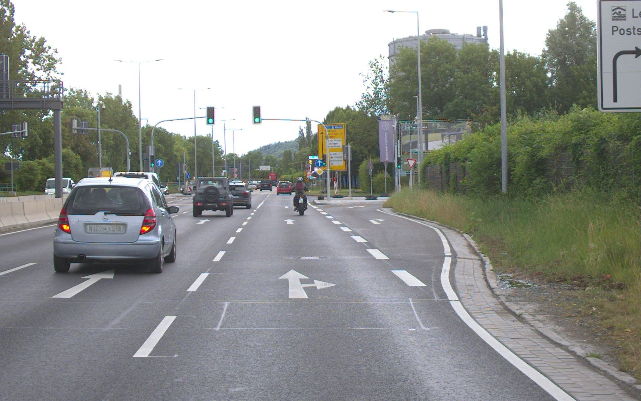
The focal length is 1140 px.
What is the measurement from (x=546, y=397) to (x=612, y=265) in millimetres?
9389

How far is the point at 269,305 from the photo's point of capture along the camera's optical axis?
14.4 metres

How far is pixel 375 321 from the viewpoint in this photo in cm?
1265

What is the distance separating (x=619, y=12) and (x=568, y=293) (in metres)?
4.63

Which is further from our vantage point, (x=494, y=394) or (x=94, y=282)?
(x=94, y=282)

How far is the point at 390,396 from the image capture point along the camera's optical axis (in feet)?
26.7

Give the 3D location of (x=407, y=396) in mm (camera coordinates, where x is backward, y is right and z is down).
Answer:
(-8149, 632, 1417)

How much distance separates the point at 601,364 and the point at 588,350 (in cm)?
84

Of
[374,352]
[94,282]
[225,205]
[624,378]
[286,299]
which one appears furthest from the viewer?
[225,205]

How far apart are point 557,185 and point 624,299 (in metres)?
19.8

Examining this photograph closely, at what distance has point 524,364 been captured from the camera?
9.67 metres

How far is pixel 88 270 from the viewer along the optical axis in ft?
63.0

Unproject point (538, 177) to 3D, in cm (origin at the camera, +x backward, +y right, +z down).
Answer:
(-3479, 668, -57)

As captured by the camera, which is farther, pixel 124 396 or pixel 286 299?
pixel 286 299

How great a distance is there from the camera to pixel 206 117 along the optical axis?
79863 mm

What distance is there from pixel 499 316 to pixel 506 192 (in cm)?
2581

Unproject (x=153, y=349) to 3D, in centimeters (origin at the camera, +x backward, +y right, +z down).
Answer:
(-1047, -151, 139)

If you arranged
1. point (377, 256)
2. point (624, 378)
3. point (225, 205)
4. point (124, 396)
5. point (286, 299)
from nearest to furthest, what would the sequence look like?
point (124, 396), point (624, 378), point (286, 299), point (377, 256), point (225, 205)

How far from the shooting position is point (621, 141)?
27671mm

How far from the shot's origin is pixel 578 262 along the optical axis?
60.8 ft

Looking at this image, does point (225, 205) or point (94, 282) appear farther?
point (225, 205)

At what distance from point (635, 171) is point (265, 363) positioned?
707 inches

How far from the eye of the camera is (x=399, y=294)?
15454 mm
